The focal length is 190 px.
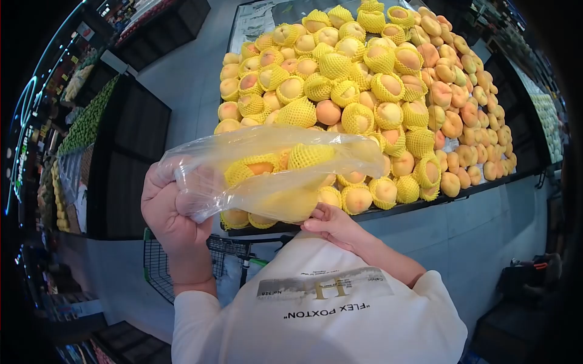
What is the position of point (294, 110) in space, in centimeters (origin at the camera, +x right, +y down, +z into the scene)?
(0.8, -19.9, 46.1)

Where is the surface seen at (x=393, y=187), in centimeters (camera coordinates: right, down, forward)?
(30.1, 0.3, 49.1)

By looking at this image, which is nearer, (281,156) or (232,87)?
(281,156)

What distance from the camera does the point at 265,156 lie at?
1.164 ft

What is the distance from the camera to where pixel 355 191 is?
489 millimetres

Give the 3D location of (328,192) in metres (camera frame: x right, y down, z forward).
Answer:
(0.102, 0.016, 0.503)

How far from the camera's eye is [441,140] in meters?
0.485

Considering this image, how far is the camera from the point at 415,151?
44.9 centimetres

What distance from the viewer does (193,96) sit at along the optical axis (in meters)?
1.644

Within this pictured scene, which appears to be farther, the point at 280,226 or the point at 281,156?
the point at 280,226

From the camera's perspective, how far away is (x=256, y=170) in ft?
1.200

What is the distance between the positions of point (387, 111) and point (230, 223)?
0.533 m

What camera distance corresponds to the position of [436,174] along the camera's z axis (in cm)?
42.2

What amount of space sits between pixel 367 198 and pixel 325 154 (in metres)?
0.240

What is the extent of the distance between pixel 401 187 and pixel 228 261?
3.310 ft

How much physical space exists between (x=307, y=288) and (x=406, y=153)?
0.454 m

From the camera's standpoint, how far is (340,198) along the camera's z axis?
51.2 cm

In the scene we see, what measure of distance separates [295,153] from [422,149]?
37.5cm

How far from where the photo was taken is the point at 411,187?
1.519 ft

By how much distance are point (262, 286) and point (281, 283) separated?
0.030 meters
